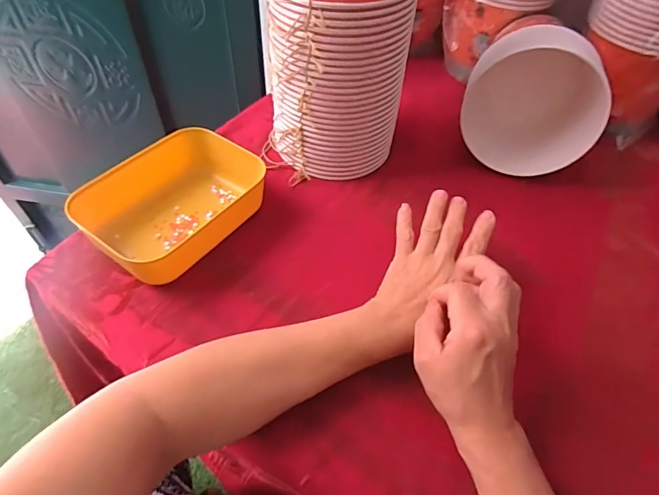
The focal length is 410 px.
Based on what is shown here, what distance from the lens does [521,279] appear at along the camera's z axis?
1.562 feet

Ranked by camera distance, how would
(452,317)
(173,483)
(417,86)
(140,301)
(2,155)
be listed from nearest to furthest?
(452,317), (140,301), (173,483), (417,86), (2,155)

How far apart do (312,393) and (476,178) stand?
0.381 m

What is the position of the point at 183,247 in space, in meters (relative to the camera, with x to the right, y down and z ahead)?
(-0.145, 0.000, 0.410)

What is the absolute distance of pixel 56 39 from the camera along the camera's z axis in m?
0.710

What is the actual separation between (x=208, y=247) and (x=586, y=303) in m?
0.420

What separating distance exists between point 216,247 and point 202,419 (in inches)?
8.40

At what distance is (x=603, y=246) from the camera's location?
0.503m

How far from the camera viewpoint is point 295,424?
1.160 feet

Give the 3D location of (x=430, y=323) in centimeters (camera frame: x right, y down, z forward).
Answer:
(8.4, 6.3, 34.3)

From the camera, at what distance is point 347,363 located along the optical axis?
1.160 ft

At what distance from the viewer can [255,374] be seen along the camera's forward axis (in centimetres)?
32.6

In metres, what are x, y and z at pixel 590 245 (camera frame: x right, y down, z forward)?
(0.320, -0.003, 0.504)

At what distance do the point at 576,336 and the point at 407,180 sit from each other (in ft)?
0.888

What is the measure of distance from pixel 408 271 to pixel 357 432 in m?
0.152

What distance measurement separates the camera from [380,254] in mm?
466

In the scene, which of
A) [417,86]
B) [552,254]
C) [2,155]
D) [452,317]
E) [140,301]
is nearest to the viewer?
[452,317]

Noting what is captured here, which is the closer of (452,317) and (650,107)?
(452,317)

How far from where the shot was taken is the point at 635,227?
53.0 centimetres

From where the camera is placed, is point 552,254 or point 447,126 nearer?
point 552,254

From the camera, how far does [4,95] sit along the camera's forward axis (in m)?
0.867

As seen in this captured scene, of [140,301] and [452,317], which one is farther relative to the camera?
[140,301]

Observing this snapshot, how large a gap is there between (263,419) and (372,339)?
11.2cm
